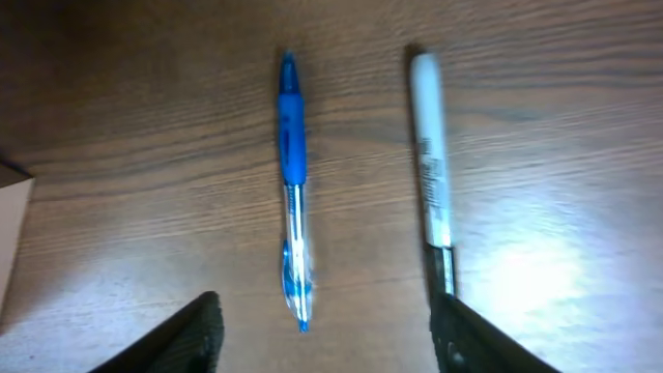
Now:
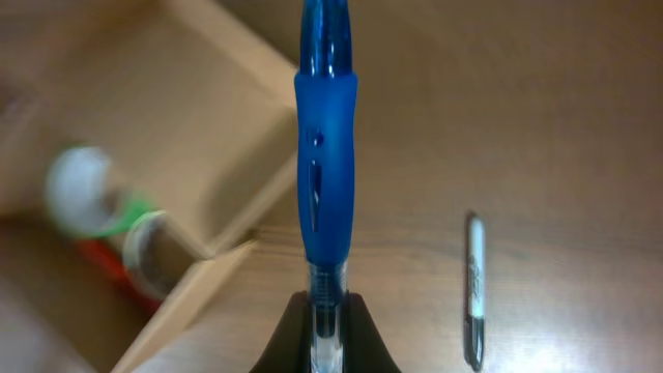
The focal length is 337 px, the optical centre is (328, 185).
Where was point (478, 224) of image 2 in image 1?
[427, 68]
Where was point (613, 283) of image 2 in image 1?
out of view
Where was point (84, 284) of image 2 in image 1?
out of view
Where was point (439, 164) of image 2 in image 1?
out of view
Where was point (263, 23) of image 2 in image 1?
out of view
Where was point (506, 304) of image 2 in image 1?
[490, 207]
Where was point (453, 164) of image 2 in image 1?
out of view
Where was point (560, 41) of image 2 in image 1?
out of view
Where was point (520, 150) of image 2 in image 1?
out of view
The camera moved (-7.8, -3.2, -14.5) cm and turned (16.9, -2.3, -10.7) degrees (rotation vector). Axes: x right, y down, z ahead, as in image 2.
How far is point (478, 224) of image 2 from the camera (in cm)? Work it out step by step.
Match in image 1: (427, 68)
Lens distortion: small
Without the rotation = (427, 68) rotated by (-16.9, 2.3, 10.7) degrees = (447, 191)
Shift in y = 191 - 224 = -33 px
Pixels from centre = 191 - 185 = 6 px
Depth = (focal length * move down - pixels from centre * move ahead) / shift = (337 * (-3.2) - 6 * (-14.5)) / (-33) = (-1078.4 - (-87)) / (-33) = -991.4 / (-33) = 30.0 cm
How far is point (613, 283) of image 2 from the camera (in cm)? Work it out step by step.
Match in image 1: out of view, so can't triangulate
Estimated depth ~ 28.2 cm
